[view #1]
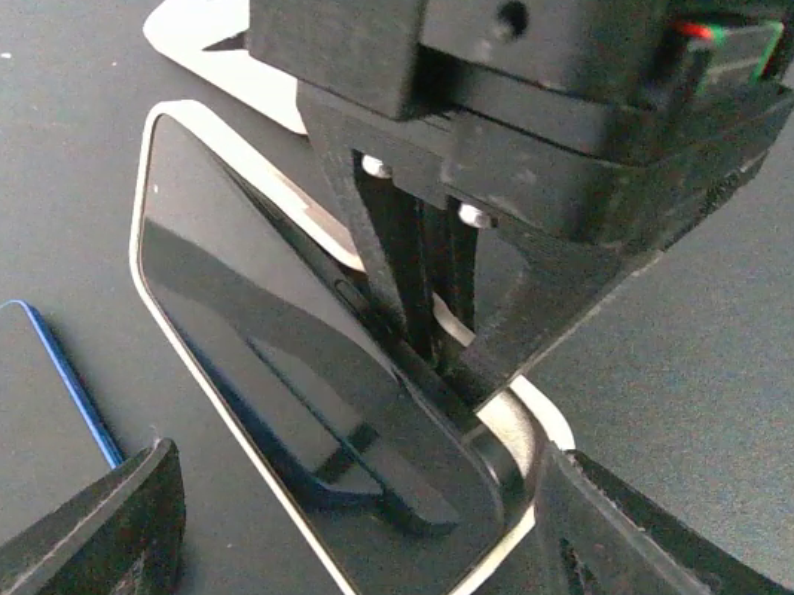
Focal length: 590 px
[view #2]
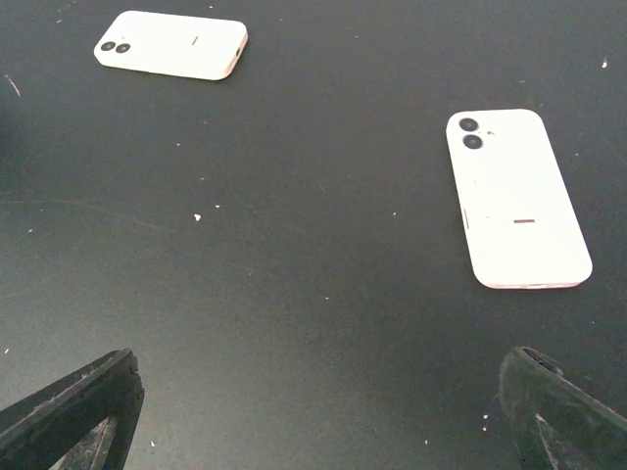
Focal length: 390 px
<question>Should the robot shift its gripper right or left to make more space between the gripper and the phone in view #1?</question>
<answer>Right</answer>
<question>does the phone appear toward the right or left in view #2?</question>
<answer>Right</answer>
